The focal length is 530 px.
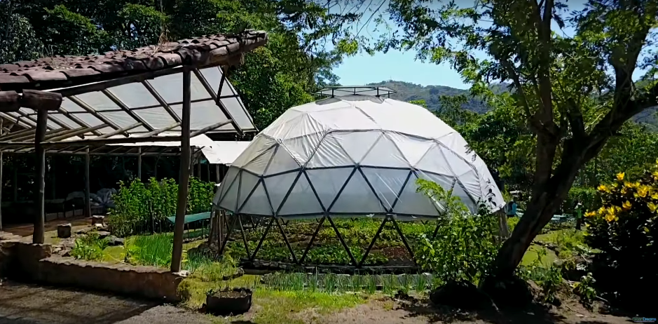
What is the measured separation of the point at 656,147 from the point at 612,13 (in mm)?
4811

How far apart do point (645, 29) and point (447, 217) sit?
303 centimetres

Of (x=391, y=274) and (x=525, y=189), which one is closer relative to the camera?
(x=391, y=274)

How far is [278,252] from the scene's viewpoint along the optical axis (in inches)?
389

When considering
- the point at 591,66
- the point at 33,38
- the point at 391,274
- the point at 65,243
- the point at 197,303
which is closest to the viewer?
the point at 591,66

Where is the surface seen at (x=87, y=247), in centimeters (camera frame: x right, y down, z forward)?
(-372, 132, 823)

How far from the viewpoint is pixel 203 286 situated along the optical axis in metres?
7.05

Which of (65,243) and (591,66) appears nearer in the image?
(591,66)

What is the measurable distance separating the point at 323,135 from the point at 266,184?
1495 mm

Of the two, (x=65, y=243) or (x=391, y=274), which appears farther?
(x=65, y=243)

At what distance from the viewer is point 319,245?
1128 centimetres

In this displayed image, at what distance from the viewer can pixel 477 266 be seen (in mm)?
6582

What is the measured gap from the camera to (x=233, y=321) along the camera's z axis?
19.3 ft

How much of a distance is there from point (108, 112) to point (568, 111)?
734cm

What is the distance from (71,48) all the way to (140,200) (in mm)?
8051

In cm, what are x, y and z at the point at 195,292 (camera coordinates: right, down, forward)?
(-167, 163, 671)

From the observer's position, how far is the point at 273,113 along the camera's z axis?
65.8 ft

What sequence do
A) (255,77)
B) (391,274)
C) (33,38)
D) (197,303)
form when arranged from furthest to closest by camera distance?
(255,77), (33,38), (391,274), (197,303)

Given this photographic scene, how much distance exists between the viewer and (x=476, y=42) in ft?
20.2

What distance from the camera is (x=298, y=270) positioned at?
894cm

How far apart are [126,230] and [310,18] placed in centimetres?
870

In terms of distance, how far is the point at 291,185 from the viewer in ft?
31.5

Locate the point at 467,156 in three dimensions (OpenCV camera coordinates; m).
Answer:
(2.80, -0.12, 10.77)
